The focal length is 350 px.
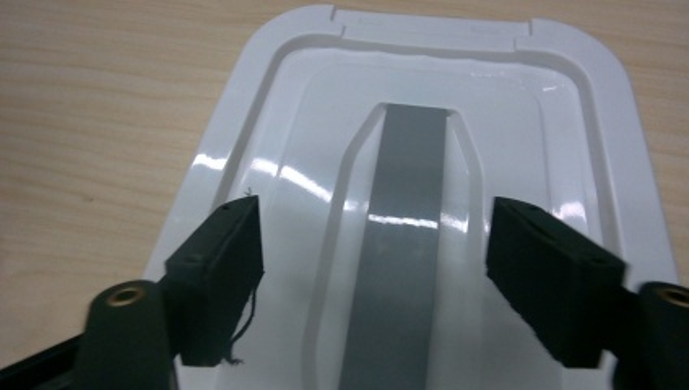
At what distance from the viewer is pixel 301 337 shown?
0.389 ft

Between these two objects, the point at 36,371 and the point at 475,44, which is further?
the point at 475,44

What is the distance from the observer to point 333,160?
0.477 ft

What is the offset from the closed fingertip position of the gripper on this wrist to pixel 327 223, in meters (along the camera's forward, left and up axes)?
(0.023, 0.015, -0.004)

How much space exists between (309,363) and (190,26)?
0.595 ft

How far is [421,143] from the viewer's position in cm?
14.1

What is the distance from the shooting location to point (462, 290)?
120 millimetres

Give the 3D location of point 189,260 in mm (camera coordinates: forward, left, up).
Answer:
(63, 28, -12)

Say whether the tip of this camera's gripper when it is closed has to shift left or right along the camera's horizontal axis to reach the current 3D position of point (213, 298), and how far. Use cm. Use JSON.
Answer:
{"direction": "left", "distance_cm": 3.3}

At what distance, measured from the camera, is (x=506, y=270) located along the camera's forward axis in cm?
8.7

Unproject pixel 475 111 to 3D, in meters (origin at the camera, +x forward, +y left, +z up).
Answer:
(0.148, -0.055, 0.035)

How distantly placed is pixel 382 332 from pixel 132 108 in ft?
0.51

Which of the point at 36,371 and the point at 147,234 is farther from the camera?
the point at 147,234

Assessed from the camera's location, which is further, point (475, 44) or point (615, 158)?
point (475, 44)

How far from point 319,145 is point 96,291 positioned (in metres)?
0.10

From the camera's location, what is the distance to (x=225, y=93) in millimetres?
160

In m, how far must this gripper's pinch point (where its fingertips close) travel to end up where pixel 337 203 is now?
0.03

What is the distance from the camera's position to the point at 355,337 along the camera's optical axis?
11.5cm

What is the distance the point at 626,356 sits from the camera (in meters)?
0.06

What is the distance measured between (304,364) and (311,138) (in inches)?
3.41

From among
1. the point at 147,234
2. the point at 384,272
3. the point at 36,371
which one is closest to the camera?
the point at 36,371

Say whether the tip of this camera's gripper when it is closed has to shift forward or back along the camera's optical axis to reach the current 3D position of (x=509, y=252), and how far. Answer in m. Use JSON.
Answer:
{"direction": "back", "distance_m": 0.027}

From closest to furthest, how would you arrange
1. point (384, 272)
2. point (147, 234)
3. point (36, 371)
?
point (36, 371) < point (384, 272) < point (147, 234)

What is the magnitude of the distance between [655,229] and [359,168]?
0.10 m

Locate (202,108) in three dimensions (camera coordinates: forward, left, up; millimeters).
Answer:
(168, 67, 41)

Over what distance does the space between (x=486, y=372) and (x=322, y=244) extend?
6.8 centimetres

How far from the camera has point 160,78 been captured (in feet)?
0.58
